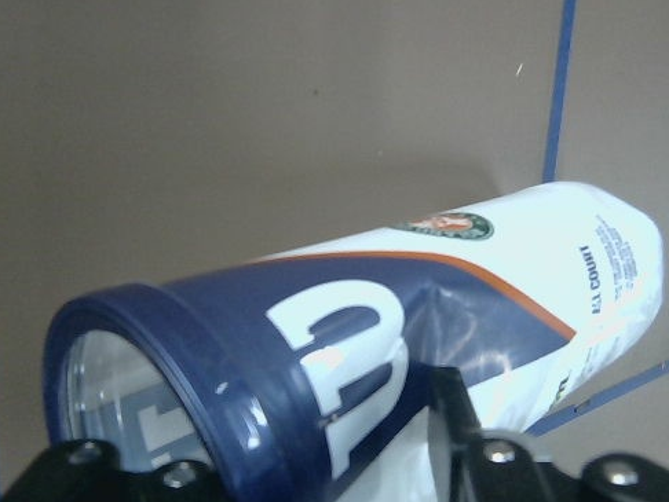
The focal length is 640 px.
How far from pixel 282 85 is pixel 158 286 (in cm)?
9.3

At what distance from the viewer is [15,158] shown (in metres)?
0.156

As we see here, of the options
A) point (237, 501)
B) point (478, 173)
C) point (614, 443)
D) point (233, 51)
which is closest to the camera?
point (237, 501)

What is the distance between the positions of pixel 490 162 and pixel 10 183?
18.4cm

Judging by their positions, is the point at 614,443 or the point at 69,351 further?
the point at 614,443

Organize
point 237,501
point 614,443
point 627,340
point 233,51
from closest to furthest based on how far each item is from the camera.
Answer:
point 237,501
point 233,51
point 627,340
point 614,443

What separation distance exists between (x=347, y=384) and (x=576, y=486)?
4.6 cm

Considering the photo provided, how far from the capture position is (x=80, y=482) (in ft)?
0.331

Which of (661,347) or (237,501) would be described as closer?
(237,501)

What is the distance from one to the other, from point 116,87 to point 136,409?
0.268ft

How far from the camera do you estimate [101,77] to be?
0.540 ft

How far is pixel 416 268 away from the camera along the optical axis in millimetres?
158

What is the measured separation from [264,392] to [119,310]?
31mm

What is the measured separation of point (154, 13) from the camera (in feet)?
0.557

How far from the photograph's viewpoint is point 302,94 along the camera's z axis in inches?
8.01

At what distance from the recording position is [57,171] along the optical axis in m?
0.162

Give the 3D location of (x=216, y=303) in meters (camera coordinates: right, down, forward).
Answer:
(-0.023, 0.010, 0.127)

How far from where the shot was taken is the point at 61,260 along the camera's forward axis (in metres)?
0.167

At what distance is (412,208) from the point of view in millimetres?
245

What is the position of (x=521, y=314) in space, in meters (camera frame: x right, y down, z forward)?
(0.050, 0.017, 0.171)

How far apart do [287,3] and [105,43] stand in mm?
57

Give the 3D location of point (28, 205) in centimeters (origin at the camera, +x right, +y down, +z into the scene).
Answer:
(-7.5, -1.1, 16.0)

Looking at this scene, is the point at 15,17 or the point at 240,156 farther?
the point at 240,156
